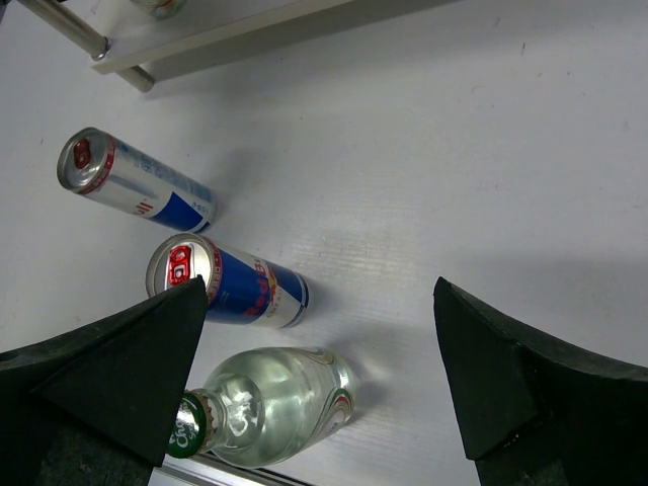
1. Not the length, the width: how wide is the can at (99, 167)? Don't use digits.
Five centimetres.
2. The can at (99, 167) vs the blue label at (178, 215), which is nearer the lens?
The can.
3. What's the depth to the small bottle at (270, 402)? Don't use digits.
Twenty centimetres.
